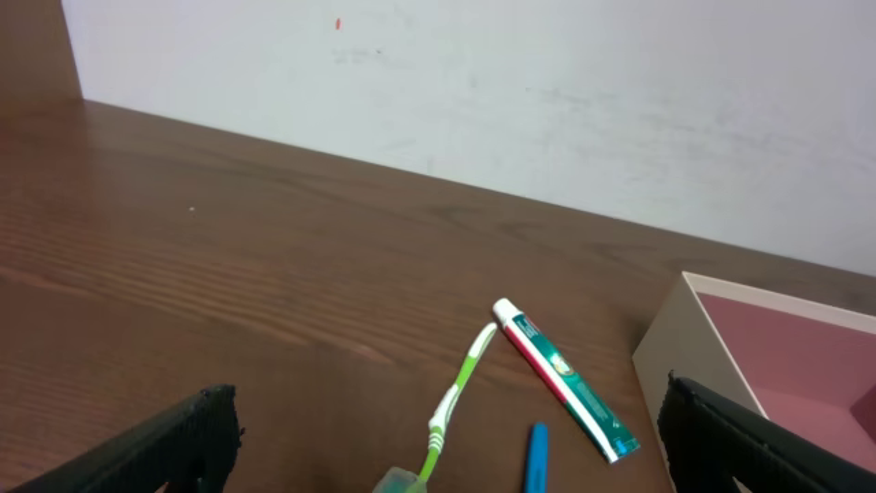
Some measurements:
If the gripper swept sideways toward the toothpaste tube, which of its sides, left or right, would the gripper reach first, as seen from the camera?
Left.
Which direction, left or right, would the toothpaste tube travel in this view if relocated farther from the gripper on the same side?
Right.
